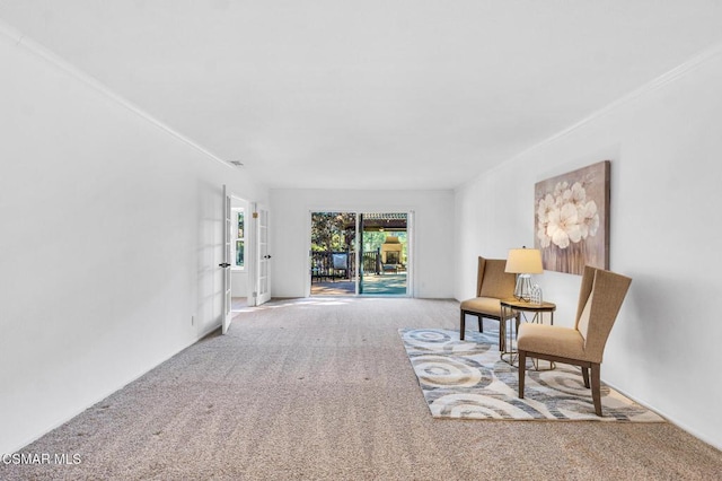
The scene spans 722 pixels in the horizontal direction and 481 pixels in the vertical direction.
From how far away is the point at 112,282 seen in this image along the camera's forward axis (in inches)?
115

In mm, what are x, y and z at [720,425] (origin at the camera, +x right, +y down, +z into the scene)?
(2087, 1071, 2158)

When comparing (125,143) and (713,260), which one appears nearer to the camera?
(713,260)

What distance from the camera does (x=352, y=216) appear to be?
508 inches

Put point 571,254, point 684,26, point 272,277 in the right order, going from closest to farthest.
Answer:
point 684,26, point 571,254, point 272,277

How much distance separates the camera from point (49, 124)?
230 cm

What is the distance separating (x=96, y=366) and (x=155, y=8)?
243 centimetres

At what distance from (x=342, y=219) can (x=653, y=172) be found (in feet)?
34.7

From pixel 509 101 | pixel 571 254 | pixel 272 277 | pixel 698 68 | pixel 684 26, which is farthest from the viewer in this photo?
pixel 272 277

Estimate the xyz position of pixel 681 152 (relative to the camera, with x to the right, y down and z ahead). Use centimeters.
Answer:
(210, -57, 244)

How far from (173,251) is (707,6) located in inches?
171

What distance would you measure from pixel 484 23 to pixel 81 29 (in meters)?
2.14

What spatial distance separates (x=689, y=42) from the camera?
211 cm

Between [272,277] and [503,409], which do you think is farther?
[272,277]

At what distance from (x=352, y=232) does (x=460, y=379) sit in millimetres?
9804

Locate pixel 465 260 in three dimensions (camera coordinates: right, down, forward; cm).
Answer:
(198, 37, 705)

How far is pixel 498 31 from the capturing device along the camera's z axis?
1994 millimetres

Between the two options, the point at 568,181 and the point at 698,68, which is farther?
the point at 568,181

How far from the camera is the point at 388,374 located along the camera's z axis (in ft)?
11.0

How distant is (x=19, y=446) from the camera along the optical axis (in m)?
2.10

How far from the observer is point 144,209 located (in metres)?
3.35

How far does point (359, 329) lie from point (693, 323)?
11.6 feet

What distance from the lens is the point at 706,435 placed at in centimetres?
224
